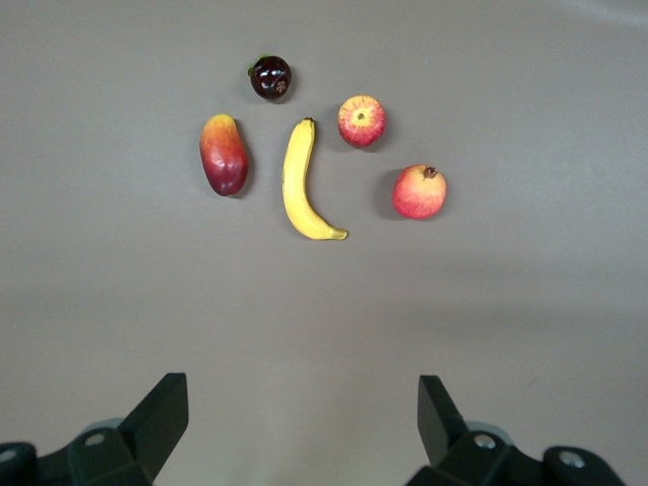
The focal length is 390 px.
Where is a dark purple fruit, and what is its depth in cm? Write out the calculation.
Pixel: (270, 76)
Endpoints: (256, 62), (285, 92)
Apparent span = √((285 - 256)² + (92 - 62)²) = 42 px
Actual span ≈ 5.8 cm
Depth = focal length × actual span / apparent span = 390 × 5.8 / 42 = 53.9 cm
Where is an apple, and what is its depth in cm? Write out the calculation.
Pixel: (419, 187)
Endpoints: (413, 218), (426, 165)
Apparent span = √((426 - 413)² + (218 - 165)²) = 55 px
Actual span ≈ 7.5 cm
Depth = focal length × actual span / apparent span = 390 × 7.5 / 55 = 53.2 cm
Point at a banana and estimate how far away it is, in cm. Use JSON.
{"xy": [307, 222], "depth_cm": 60.0}
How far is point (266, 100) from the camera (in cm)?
61.7
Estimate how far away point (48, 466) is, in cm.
10.1
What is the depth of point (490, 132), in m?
0.601
